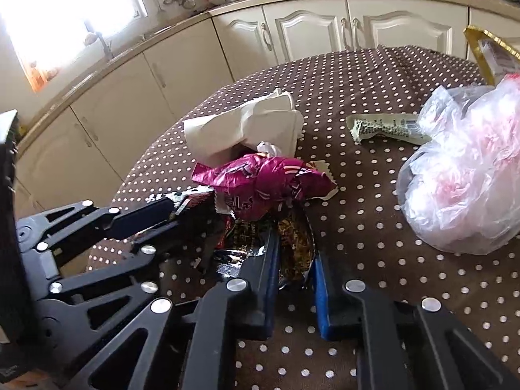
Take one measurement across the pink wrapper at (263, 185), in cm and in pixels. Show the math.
Real size ≈ 3.1 cm
Endpoints: (258, 153), (268, 210)
Apparent size = √((268 - 258)² + (210 - 153)²) = 58 px
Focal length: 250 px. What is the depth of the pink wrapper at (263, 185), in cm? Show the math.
Distance = focal length · real size / apparent size = 250 · 3.1 / 58 = 13.4 cm
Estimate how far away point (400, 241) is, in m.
0.130
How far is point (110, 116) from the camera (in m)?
0.895
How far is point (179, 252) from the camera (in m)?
0.156
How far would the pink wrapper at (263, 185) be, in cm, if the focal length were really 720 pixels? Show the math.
Distance = focal length · real size / apparent size = 720 · 3.1 / 58 = 38.5 cm
